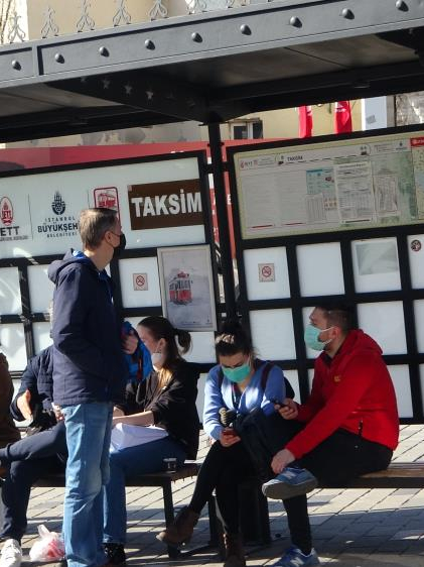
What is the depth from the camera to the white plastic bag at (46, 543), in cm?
695.7
